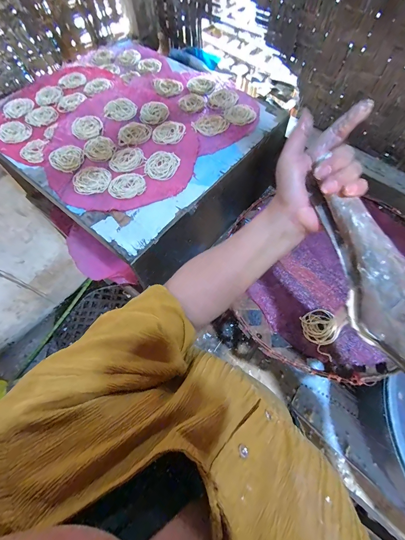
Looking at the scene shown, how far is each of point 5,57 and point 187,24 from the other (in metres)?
0.602

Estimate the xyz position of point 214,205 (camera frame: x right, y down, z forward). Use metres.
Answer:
(0.029, -0.148, 0.582)

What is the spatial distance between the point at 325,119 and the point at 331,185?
691mm

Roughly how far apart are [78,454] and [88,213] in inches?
16.70

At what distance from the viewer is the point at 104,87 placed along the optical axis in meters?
0.664

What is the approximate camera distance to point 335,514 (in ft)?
0.804

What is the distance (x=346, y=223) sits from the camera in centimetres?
24.5

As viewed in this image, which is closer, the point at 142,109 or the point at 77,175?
the point at 77,175

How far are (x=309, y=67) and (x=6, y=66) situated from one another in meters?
0.923

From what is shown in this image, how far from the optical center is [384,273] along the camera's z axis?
0.749ft

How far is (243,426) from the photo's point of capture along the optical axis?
0.260 m

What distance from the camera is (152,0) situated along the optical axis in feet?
2.891

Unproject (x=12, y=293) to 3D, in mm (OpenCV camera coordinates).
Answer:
(-866, 106, 1161)

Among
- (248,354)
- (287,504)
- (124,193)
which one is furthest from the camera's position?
(248,354)

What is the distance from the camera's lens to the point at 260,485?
22.2 centimetres

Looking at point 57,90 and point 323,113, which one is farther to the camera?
point 323,113

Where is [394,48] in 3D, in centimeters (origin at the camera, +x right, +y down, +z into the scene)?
(41.5, -48.0, 55.0)

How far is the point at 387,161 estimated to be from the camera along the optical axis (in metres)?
0.723

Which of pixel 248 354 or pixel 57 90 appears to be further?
pixel 57 90

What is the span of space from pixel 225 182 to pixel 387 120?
1.559 ft

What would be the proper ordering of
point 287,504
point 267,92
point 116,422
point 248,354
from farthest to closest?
point 267,92 > point 248,354 > point 287,504 > point 116,422

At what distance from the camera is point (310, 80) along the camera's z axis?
725 mm

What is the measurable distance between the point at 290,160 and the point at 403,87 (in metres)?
0.580
